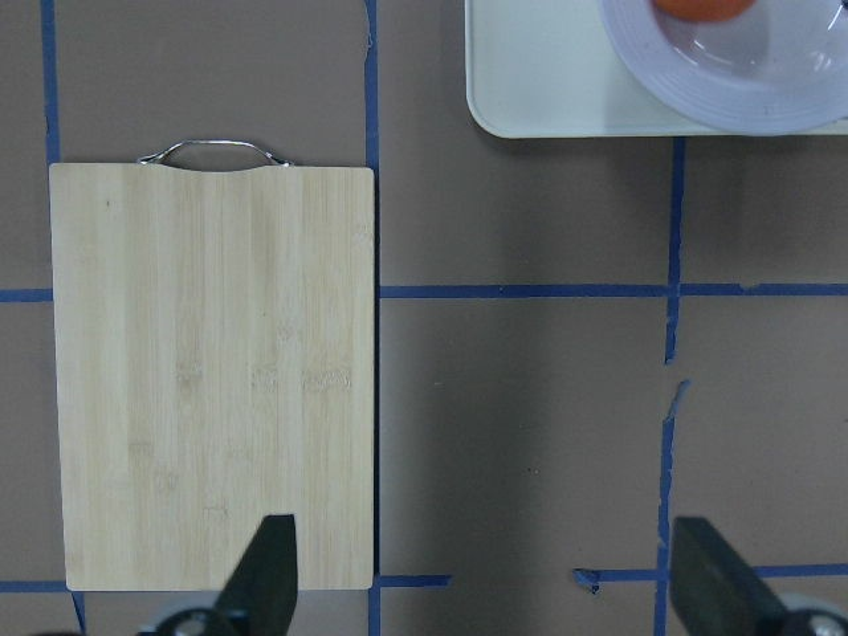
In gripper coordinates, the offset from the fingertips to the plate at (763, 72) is 23.2 cm to the right, 20.6 cm up and 31.7 cm forward.
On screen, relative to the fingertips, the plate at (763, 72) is higher.
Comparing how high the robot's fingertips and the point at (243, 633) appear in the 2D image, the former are higher.
